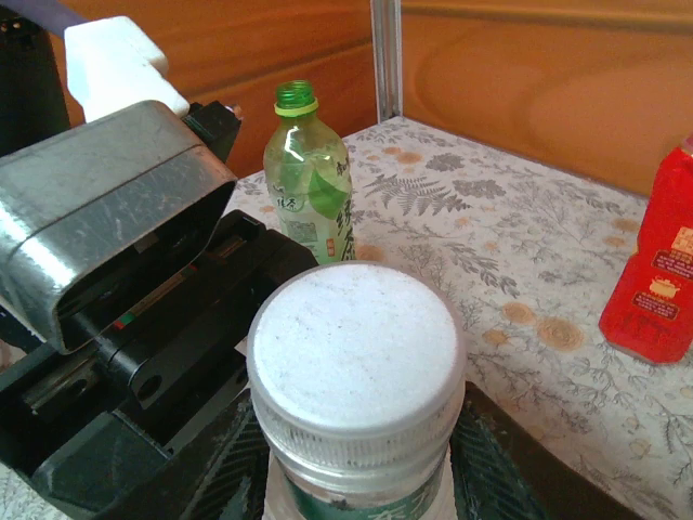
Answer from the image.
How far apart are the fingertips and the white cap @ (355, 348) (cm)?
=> 3.0 cm
